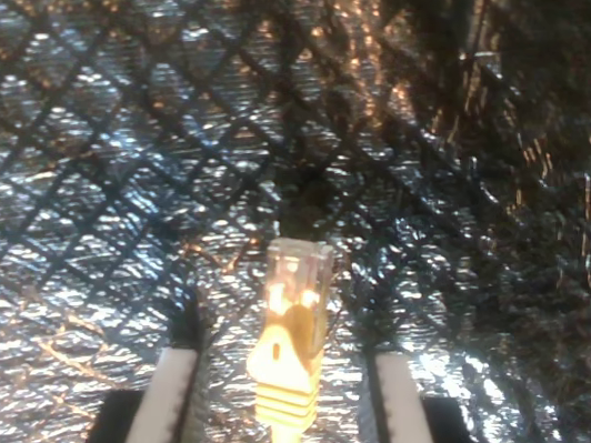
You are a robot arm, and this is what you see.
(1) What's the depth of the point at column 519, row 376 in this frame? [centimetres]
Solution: Approx. 15.5 cm
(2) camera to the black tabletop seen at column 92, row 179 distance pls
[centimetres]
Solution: Approx. 12.0 cm
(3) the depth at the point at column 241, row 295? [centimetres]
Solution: Approx. 13.5 cm
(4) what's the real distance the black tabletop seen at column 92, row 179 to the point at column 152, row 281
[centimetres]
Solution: Approx. 2.3 cm
